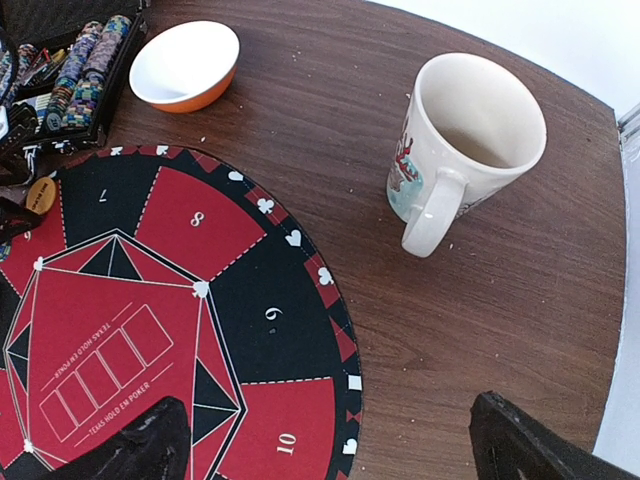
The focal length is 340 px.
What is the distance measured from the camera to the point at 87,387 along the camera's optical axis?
0.25 m

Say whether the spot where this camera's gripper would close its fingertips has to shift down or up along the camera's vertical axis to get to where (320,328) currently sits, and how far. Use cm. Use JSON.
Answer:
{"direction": "down", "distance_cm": 2.1}

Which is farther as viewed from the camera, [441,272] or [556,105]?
[556,105]

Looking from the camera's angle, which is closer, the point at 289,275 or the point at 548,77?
the point at 289,275

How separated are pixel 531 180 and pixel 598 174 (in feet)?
0.41

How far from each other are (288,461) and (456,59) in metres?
0.33

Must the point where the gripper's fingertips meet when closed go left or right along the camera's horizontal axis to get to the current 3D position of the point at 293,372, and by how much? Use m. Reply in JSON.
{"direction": "left", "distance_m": 0.028}

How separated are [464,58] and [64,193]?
40.5cm

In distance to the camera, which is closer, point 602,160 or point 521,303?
point 521,303

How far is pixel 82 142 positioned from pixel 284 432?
356 mm

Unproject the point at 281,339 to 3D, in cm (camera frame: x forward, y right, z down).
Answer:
(27.2, -3.6, 8.5)

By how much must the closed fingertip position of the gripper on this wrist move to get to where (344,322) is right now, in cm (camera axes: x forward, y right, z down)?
(18.6, 1.5, 1.7)

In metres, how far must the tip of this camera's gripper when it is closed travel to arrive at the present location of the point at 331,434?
0.19

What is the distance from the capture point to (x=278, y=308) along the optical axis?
0.28 m

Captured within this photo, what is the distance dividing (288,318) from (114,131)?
0.29 metres

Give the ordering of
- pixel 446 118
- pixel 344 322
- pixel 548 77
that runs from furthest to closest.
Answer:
1. pixel 548 77
2. pixel 344 322
3. pixel 446 118

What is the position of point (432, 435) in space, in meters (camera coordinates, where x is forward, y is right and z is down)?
(0.254, 0.095, 0.175)

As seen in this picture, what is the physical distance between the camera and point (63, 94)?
29.5 centimetres

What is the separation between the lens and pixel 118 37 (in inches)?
12.67

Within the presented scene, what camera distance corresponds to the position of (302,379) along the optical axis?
263 millimetres

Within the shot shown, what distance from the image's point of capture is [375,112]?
13.30 inches

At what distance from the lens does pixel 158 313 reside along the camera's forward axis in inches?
10.73

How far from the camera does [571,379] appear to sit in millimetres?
268

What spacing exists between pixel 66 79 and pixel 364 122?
1.190 ft

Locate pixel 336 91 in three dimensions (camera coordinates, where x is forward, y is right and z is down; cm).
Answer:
(34.4, 1.2, -15.6)

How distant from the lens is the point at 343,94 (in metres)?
0.34

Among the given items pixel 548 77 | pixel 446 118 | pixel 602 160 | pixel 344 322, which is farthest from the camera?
pixel 548 77
